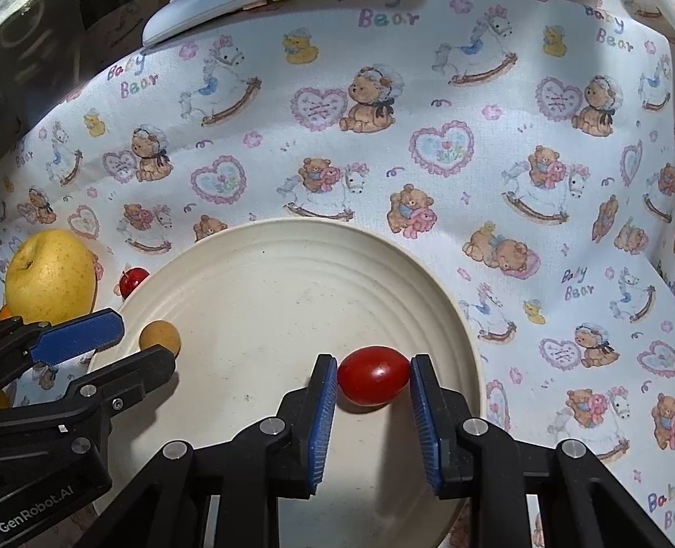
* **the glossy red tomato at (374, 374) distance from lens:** 0.12 m
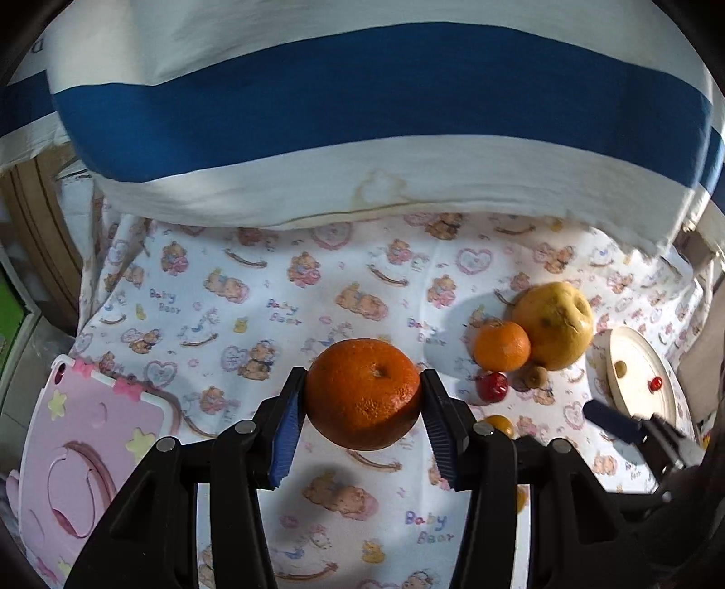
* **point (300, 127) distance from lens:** 0.12 m
